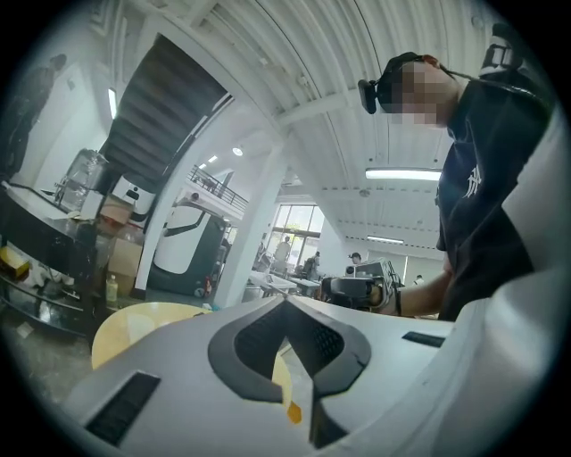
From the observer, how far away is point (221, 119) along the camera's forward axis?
1.150 meters

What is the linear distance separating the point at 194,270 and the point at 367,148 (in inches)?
111.57

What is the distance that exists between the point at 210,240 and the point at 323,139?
2.140 meters

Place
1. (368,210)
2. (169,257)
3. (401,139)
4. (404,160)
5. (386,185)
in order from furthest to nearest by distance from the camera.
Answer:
1. (368,210)
2. (386,185)
3. (404,160)
4. (401,139)
5. (169,257)

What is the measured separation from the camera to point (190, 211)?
1.298m

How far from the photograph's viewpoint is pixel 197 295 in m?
1.359

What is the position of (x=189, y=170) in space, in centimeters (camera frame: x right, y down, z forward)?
(-88.6, -54.6, 102.4)

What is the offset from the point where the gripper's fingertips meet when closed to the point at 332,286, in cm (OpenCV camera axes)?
(6.1, 3.2, 8.0)

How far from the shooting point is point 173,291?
1.143 metres

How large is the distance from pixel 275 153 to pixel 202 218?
128.2cm

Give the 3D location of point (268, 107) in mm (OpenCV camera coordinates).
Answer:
(-235, -1547, 1362)

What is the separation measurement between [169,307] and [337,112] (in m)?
2.326

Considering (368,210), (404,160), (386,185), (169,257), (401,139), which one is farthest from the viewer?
(368,210)

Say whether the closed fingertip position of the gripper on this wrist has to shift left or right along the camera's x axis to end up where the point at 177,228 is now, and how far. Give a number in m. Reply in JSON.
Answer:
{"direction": "left", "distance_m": 1.151}

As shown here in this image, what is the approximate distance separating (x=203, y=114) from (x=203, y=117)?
0.042 m

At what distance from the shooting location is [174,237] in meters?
1.179

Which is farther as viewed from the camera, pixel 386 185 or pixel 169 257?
pixel 386 185

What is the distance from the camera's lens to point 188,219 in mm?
1288

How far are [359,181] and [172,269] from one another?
3240mm

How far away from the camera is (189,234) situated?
4.268 feet

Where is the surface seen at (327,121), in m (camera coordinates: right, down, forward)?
(0.556, -1.462, 1.508)

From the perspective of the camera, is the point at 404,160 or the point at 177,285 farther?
the point at 404,160

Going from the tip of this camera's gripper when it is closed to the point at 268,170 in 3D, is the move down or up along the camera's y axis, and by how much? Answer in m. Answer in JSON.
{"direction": "up", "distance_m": 0.829}

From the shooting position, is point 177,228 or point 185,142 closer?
point 177,228

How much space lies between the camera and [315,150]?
2.066 metres

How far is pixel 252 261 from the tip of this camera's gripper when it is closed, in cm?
149.0

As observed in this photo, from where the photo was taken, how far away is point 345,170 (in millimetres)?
2279
